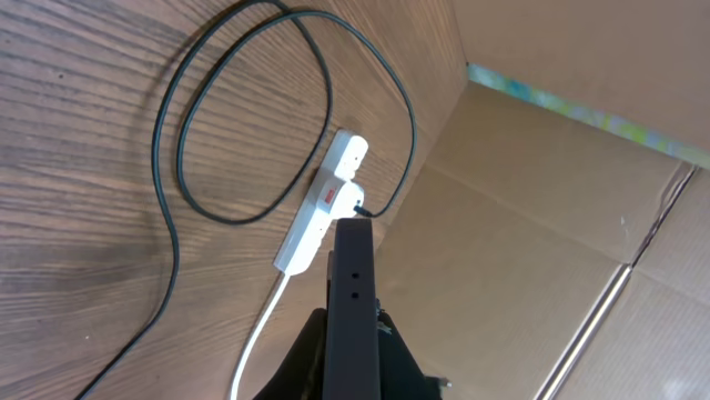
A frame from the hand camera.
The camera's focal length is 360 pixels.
What is the distance between the camera and the point at (323, 82)?
about 0.391 meters
For this image, determine the depth of the point at (117, 16).
about 0.207 meters
Which is closer: the point at (81, 372), the point at (602, 86)?
the point at (81, 372)
What's the camera depth reading for the point at (112, 347)?
about 0.322 meters
Where along the depth axis is the point at (105, 201), counting from the camera?
about 0.253 meters
Is the point at (221, 31) less than 0.15 meters out from the lens?
nope
